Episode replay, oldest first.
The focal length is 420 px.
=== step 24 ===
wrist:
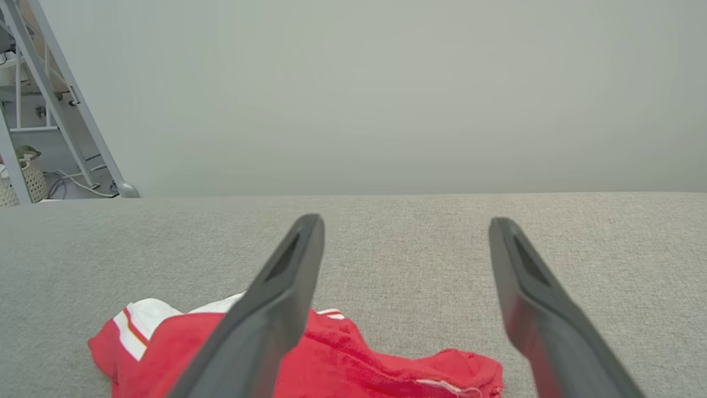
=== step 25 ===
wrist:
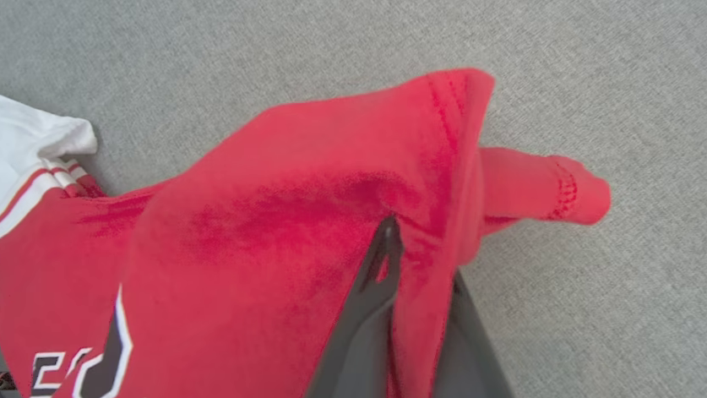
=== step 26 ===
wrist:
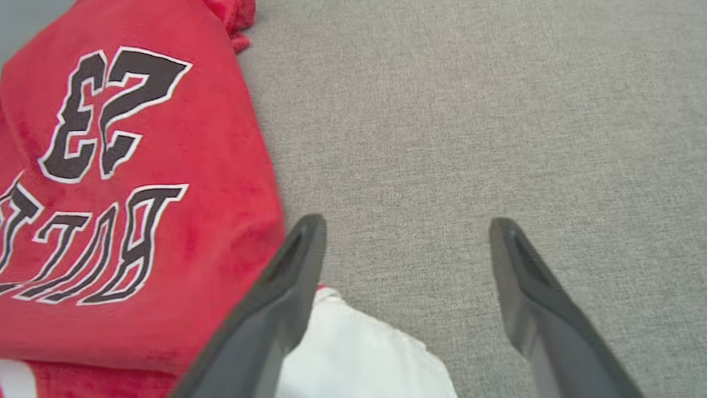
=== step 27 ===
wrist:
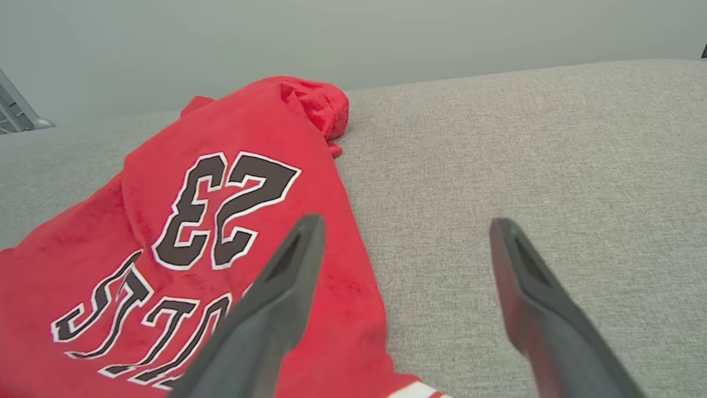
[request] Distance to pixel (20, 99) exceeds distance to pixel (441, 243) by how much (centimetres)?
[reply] Depth difference is 55.8 centimeters.
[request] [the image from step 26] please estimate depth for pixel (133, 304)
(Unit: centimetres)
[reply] Somewhere near 18.1 centimeters.
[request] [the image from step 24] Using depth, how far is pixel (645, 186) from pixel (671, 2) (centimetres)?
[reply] Straight line: 25.7 centimeters.
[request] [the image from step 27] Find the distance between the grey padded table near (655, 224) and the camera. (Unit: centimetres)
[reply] The depth is 23.6 centimeters.
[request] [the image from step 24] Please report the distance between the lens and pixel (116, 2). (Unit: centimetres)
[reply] The camera is 68.7 centimeters from pixel (116, 2).
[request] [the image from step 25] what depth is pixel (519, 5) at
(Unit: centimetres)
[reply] Estimated at 21.6 centimeters.
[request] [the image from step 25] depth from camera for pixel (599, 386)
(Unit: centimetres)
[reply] That's 18.2 centimeters.
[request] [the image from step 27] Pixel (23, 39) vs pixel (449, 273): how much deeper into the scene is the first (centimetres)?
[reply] Around 47.6 centimeters, I think.
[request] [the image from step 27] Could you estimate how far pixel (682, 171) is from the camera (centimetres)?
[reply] It's roughly 26.3 centimeters from the lens.
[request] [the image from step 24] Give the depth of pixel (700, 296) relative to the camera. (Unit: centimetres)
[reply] I'd say 29.3 centimeters.
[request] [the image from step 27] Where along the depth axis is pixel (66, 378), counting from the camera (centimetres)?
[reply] Maybe 21.6 centimeters.
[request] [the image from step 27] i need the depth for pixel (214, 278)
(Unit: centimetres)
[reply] 25.2 centimeters from the camera.
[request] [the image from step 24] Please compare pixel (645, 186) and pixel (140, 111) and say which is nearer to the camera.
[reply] Pixel (645, 186), I think.
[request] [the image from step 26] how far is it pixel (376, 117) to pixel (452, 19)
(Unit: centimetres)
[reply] My estimate is 10.6 centimeters.
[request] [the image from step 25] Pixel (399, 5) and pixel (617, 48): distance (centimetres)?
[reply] Somewhere around 11.9 centimeters.
